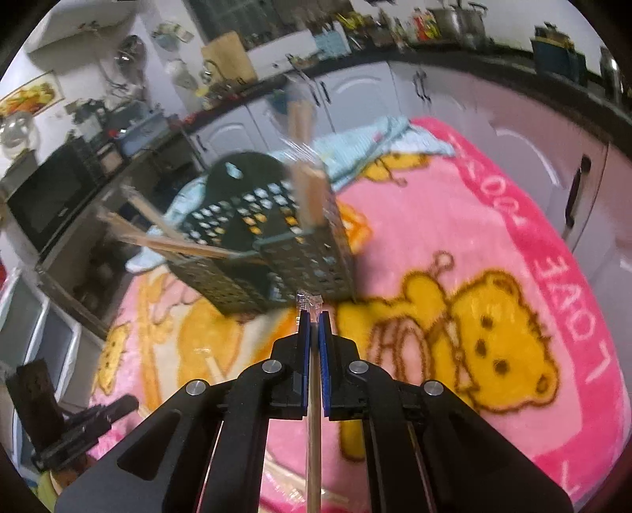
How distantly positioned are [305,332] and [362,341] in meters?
0.13

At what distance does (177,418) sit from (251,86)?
6.578ft

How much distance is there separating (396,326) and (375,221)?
0.504 ft

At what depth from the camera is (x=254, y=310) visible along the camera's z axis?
0.28 m

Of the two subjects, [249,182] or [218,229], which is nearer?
[249,182]

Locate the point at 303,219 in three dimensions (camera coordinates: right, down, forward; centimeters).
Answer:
(-0.7, -2.8, 17.4)

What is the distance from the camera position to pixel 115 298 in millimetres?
761

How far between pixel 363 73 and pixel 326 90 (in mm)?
227

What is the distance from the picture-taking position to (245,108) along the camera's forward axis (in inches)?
45.65

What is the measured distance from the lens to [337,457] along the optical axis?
150mm

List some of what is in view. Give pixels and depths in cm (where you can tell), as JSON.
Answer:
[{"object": "pale blue towel", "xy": [375, 142], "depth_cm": 43.6}, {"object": "blanket", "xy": [494, 221], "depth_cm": 23.9}, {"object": "microwave", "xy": [44, 197]}, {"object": "dark green slotted utensil caddy", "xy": [269, 245], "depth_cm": 19.3}]

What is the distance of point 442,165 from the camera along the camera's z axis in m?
0.35

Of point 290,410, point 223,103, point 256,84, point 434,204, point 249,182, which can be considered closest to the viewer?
point 290,410

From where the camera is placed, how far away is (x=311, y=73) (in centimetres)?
101.2

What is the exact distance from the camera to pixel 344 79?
3.360 ft

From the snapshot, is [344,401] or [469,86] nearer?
[344,401]

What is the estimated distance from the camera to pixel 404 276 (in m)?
0.25

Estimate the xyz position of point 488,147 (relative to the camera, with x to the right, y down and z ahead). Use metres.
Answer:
(0.426, -0.271, 0.429)
